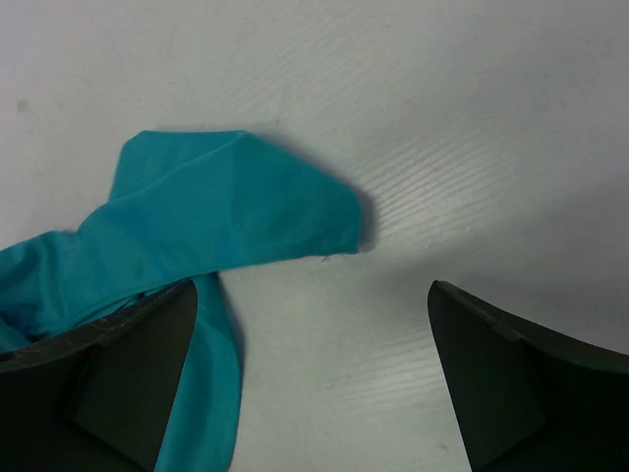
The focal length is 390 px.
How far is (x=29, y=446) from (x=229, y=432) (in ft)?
0.67

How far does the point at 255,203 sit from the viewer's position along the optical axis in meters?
0.20

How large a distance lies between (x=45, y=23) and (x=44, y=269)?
203mm

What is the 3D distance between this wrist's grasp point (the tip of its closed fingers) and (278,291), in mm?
81

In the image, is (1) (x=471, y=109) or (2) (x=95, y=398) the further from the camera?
(1) (x=471, y=109)

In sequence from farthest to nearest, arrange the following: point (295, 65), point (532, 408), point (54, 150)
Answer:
point (54, 150)
point (295, 65)
point (532, 408)

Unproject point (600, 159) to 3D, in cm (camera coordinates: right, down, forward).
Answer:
(11.5, -3.0, 15.3)

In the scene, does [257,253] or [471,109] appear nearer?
[471,109]

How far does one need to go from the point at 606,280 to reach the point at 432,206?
0.07 metres

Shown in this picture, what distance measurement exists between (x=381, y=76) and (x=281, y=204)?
0.08 meters

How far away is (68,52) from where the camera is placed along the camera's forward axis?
305 millimetres

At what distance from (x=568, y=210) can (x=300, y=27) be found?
161 mm

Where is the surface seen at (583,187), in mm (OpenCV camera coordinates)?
(111, -19, 156)

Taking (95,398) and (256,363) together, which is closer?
(95,398)

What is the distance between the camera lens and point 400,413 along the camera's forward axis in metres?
0.20

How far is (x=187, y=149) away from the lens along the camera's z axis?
0.23 metres

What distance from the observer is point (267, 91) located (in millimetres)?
222

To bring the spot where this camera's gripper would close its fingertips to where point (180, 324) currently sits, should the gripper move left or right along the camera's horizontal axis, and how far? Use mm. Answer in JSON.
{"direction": "left", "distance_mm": 43}

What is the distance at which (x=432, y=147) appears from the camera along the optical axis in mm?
182

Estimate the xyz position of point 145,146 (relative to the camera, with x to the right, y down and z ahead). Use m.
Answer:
(-0.110, -0.058, 0.254)

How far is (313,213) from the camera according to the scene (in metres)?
0.20

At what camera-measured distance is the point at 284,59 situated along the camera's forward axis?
21.6 cm

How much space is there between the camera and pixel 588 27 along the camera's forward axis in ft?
0.50

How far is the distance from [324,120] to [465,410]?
152 millimetres

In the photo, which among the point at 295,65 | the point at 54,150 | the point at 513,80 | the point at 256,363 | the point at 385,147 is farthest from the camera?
the point at 54,150

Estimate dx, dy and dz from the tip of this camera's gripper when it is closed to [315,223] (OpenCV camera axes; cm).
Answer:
(0.5, -2.4, 4.7)

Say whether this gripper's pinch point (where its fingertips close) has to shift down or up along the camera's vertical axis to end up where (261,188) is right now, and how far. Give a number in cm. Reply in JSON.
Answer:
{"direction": "up", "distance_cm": 4.3}
